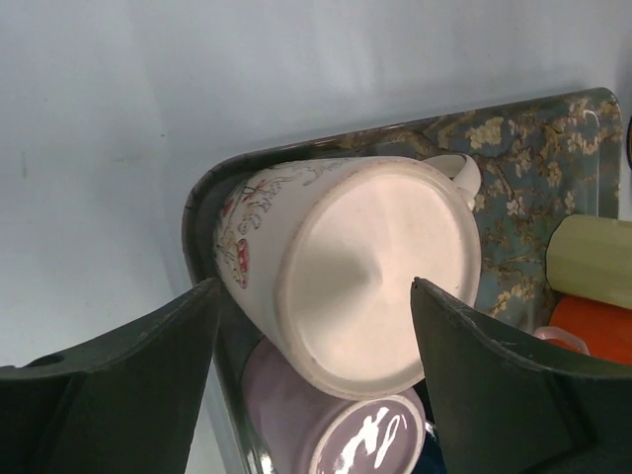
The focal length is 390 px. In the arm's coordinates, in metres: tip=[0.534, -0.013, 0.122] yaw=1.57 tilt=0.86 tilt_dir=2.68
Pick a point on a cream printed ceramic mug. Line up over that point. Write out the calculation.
Cream printed ceramic mug: pixel (323, 242)
Spot straight below the gripper: (314, 285)
Error right in the picture ≈ 0.001 m
Error up in the picture ≈ 0.018 m
Picture right, in the arm's axes = (cos(yaw), sin(yaw)) = (cos(1.57), sin(1.57)) = (0.001, 1.000)
Picture up, in the arm's axes = (-sin(yaw), cos(yaw)) = (-1.000, 0.001)
Move = error right × picture right + error up × picture up = 0.001 × (0.001, 1.000) + 0.018 × (-1.000, 0.001) = (-0.018, 0.001) m
New position = tip + move = (0.534, -0.013) + (-0.018, 0.001) = (0.516, -0.012) m
Distance to move = √((-0.018)² + 0.001²) = 0.018 m
Lined up before moving (within 0.02 m)? 0.018 < 0.02, so yes
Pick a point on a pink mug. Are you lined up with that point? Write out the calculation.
Pink mug: pixel (314, 432)
Spot straight below the gripper: (314, 285)
Error right in the picture ≈ 0.010 m
Error up in the picture ≈ -0.079 m
Picture right, in the arm's axes = (cos(yaw), sin(yaw)) = (cos(1.57), sin(1.57)) = (0.001, 1.000)
Picture up, in the arm's axes = (-sin(yaw), cos(yaw)) = (-1.000, 0.001)
Move = error right × picture right + error up × picture up = 0.010 × (0.001, 1.000) + (-0.079) × (-1.000, 0.001) = (0.079, 0.010) m
New position = tip + move = (0.534, -0.013) + (0.079, 0.010) = (0.613, -0.003) m
Distance to move = √(0.079² + 0.010²) = 0.080 m
Lined up (within 0.02 m)? 0.080 ≥ 0.02, so no
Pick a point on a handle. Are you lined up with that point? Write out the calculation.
Handle: pixel (549, 331)
Spot straight below the gripper: (314, 285)
Error right in the picture ≈ 0.299 m
Error up in the picture ≈ -0.106 m
Picture right, in the arm's axes = (cos(yaw), sin(yaw)) = (cos(1.57), sin(1.57)) = (0.001, 1.000)
Picture up, in the arm's axes = (-sin(yaw), cos(yaw)) = (-1.000, 0.001)
Move = error right × picture right + error up × picture up = 0.299 × (0.001, 1.000) + (-0.106) × (-1.000, 0.001) = (0.106, 0.299) m
New position = tip + move = (0.534, -0.013) + (0.106, 0.299) = (0.640, 0.286) m
Distance to move = √(0.106² + 0.299²) = 0.317 m
Lined up (within 0.02 m)? 0.317 ≥ 0.02, so no
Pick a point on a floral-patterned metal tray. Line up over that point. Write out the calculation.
Floral-patterned metal tray: pixel (547, 153)
Spot straight below the gripper: (314, 285)
Error right in the picture ≈ 0.301 m
Error up in the picture ≈ 0.067 m
Picture right, in the arm's axes = (cos(yaw), sin(yaw)) = (cos(1.57), sin(1.57)) = (0.001, 1.000)
Picture up, in the arm's axes = (-sin(yaw), cos(yaw)) = (-1.000, 0.001)
Move = error right × picture right + error up × picture up = 0.301 × (0.001, 1.000) + 0.067 × (-1.000, 0.001) = (-0.067, 0.301) m
New position = tip + move = (0.534, -0.013) + (-0.067, 0.301) = (0.467, 0.288) m
Distance to move = √((-0.067)² + 0.301²) = 0.308 m
Lined up before moving (within 0.02 m)? 0.308 ≥ 0.02, so no
